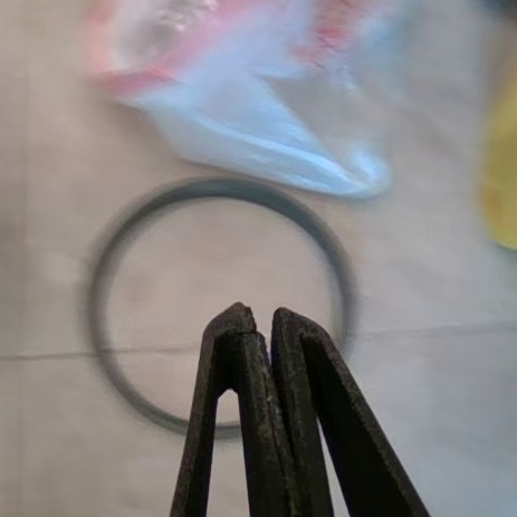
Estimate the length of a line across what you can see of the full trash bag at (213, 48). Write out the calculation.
Physical span ≈ 31.0 cm
Endpoints: (90, 28), (398, 79)
Apparent span = sqrt((398 - 90)^2 + (79 - 28)^2) = 312 px
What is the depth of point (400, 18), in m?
0.718
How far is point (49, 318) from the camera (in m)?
0.703
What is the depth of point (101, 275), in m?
0.707
